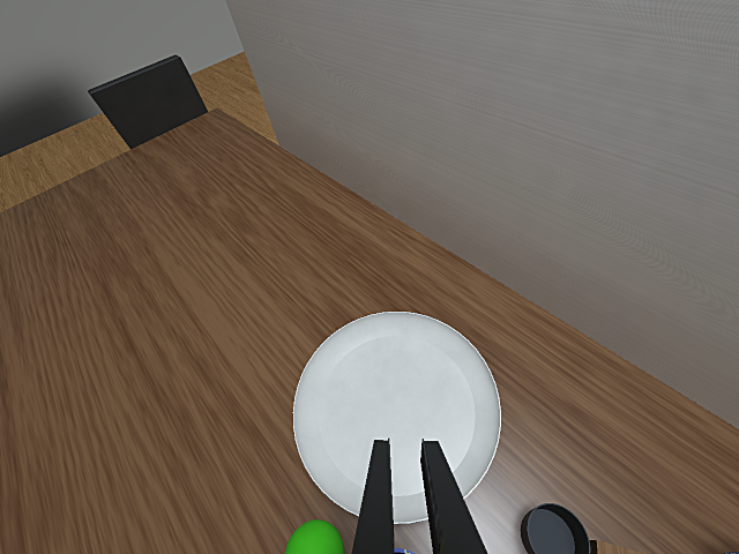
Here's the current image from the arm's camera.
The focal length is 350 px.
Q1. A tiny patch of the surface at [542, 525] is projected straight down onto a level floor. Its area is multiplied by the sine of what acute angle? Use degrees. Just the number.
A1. 90

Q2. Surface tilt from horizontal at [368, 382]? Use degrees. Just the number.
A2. 0

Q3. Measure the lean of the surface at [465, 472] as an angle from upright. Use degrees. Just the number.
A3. 59

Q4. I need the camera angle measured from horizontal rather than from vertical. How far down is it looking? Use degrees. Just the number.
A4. 51

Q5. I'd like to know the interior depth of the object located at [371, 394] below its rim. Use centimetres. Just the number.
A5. 2.4

